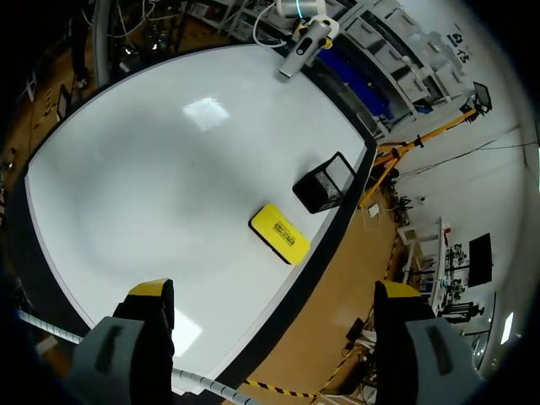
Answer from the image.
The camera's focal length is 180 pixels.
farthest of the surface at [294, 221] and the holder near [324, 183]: the surface at [294, 221]
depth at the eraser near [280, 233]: 11 inches
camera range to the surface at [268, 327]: 10 inches
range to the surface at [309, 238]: 14 inches
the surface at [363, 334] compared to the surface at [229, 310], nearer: the surface at [229, 310]
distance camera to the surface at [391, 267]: 71 inches
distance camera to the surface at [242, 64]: 16 inches
